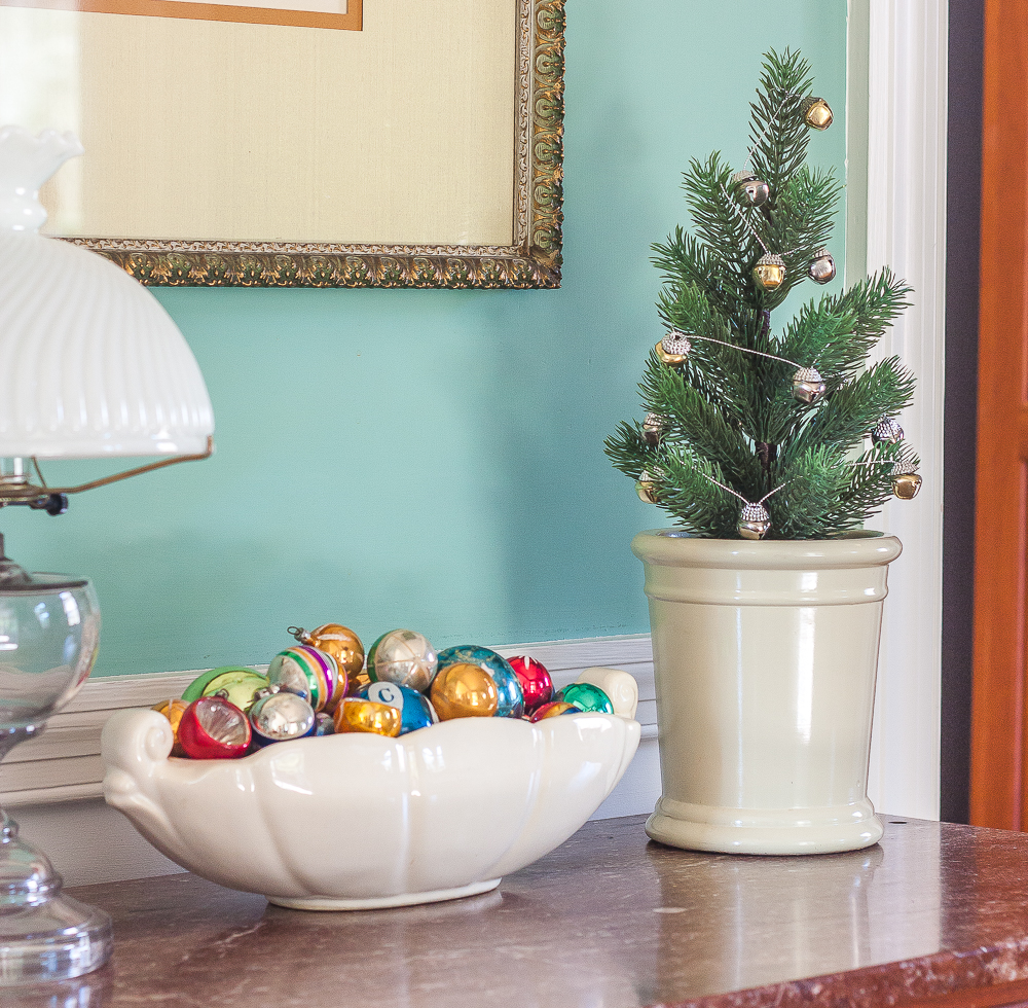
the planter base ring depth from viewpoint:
1.53 m
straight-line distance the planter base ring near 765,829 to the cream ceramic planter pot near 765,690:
0.11 m
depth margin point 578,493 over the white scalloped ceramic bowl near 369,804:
0.40 m
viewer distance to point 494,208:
1.65 m
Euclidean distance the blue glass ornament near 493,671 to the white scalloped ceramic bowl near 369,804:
0.16 m
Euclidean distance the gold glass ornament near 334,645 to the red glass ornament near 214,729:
0.15 m
